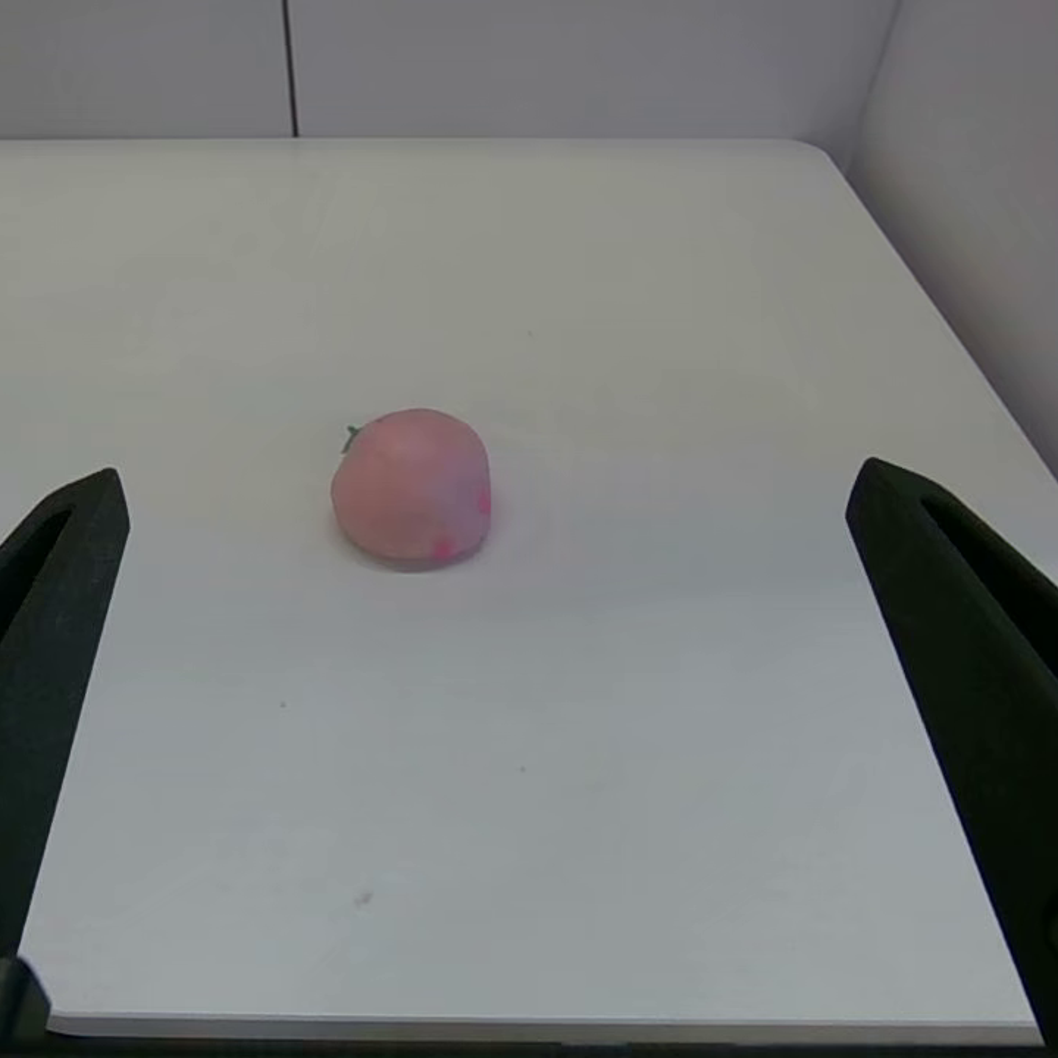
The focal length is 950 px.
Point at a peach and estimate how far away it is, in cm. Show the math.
Pixel: (412, 487)
Endpoints: (331, 490), (492, 490)
Size in the image = 492 - 331 = 161 px
Real size ~ 6.1 cm
Depth = focal length * real size / size in the image = 950 * 6.1 / 161 = 36.0 cm
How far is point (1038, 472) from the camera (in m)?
0.403
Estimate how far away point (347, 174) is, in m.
0.629
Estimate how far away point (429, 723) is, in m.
0.318
